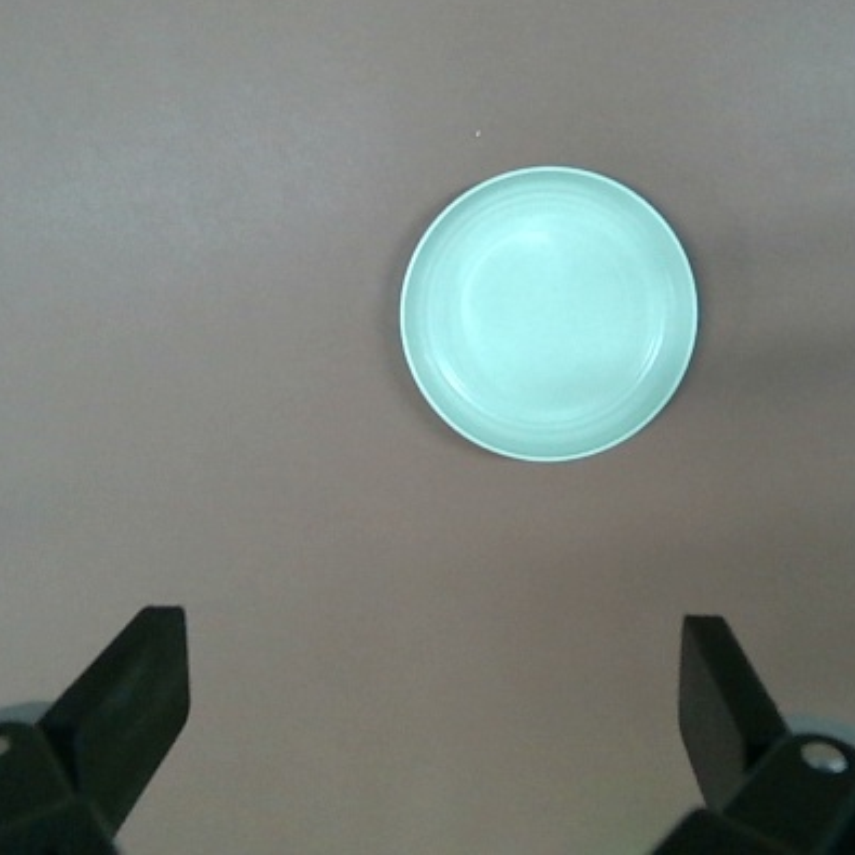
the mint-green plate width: 181 mm.
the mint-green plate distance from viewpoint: 529 mm.
